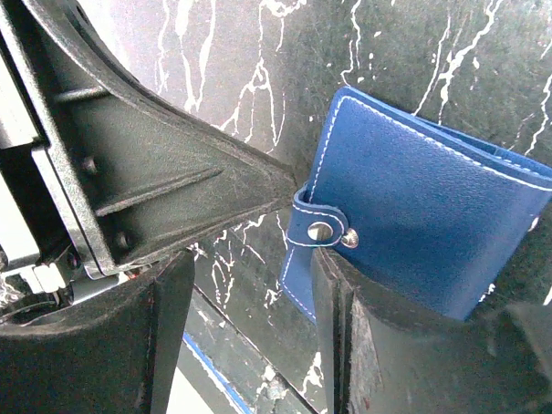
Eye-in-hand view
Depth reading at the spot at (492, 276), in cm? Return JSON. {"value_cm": 10.8}
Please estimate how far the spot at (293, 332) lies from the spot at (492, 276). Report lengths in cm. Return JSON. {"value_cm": 12.9}
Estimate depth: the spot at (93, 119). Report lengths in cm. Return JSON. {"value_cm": 12.1}
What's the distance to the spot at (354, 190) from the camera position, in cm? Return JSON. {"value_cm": 13.1}
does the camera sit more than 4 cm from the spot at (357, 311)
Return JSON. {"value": true}
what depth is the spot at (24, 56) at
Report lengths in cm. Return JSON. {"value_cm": 10.2}
